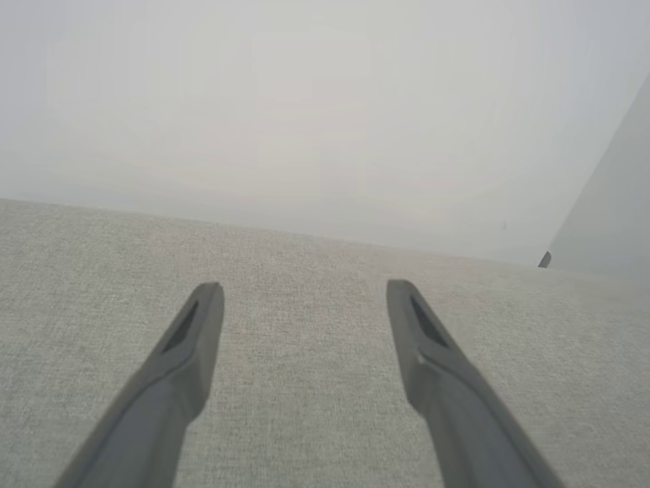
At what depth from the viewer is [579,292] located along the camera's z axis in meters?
0.391

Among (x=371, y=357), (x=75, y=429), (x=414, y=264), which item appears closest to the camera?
(x=75, y=429)

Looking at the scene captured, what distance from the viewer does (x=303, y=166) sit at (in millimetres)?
574

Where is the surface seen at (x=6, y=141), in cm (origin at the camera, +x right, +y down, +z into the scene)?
(-41.6, -13.3, 50.9)

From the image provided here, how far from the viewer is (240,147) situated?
0.549 metres

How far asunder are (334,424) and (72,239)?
0.761ft

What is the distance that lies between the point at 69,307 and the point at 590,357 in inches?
13.40

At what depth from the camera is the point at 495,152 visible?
59.9 cm

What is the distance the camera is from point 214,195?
583 millimetres

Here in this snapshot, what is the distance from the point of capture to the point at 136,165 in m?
0.546

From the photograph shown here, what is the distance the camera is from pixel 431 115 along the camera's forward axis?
1.827 ft

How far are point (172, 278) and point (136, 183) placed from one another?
0.343 meters

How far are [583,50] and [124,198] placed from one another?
65.0 centimetres

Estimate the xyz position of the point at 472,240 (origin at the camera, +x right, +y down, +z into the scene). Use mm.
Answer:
(237, -6, 678)

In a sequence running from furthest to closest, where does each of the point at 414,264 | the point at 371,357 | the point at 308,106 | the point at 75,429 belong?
the point at 308,106 > the point at 414,264 > the point at 371,357 > the point at 75,429

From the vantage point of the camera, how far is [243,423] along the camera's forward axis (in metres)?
0.192

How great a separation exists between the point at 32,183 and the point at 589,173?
0.815 meters

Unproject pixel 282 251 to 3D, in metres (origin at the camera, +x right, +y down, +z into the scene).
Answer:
(-0.035, 0.007, 0.336)

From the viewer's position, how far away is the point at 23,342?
20.6 cm

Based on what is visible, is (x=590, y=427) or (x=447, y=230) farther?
(x=447, y=230)

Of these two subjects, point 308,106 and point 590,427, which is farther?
point 308,106

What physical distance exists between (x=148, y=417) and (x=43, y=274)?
0.780 feet

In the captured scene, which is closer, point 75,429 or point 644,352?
point 75,429
